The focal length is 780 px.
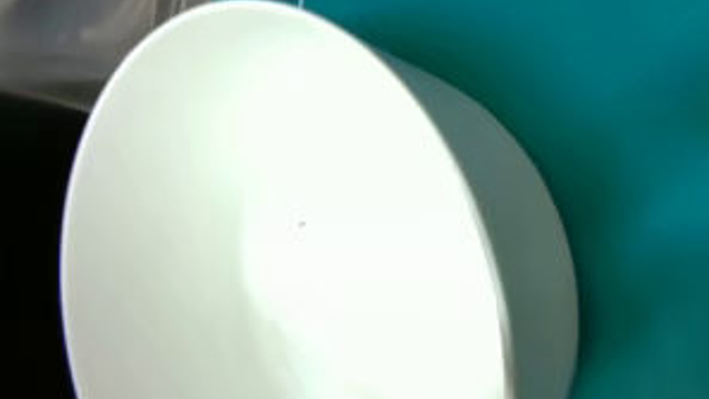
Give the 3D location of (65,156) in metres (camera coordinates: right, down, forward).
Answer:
(-0.084, -0.013, 0.247)

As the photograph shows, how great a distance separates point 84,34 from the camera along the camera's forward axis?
0.819ft

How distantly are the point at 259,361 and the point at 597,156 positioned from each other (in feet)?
0.323

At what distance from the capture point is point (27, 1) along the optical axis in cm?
25.5

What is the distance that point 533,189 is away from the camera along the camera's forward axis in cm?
15.1

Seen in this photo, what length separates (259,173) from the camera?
193 millimetres

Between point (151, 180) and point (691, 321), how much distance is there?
0.404 feet

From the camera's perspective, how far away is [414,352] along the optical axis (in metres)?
0.176

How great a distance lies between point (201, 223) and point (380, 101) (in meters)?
0.056

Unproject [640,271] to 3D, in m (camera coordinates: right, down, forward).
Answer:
(0.057, 0.014, 0.147)

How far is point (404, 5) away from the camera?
7.08 inches

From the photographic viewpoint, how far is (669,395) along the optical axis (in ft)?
0.476

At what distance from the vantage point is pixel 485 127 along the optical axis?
0.151m

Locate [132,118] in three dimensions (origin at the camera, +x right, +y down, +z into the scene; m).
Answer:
(-0.047, -0.018, 0.180)

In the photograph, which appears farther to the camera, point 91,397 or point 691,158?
point 91,397

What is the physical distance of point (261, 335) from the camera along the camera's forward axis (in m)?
0.200

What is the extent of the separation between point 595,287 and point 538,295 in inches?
1.07

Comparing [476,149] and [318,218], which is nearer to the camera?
[476,149]

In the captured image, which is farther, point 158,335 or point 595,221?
point 158,335

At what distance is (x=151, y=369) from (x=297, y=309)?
0.035 metres

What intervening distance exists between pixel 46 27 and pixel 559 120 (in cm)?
17.2
